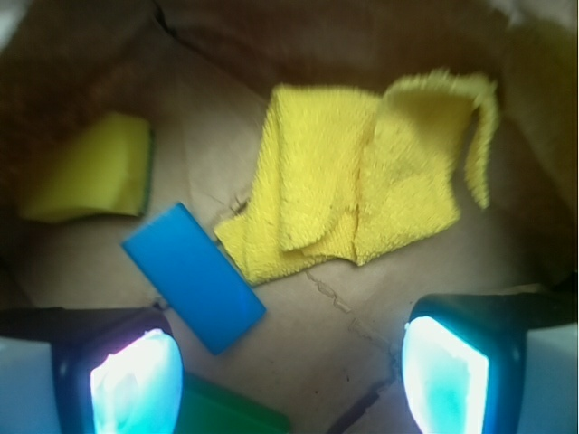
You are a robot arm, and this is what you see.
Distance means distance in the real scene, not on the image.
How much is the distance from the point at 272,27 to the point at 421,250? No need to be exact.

Somewhere around 0.12 metres.

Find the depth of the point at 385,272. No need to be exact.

Its depth is about 0.14 metres.

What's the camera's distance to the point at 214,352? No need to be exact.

0.12 metres, roughly.

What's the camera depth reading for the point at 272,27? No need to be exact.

Close to 0.13 metres.

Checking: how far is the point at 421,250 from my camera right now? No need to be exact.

The depth is 0.14 metres.

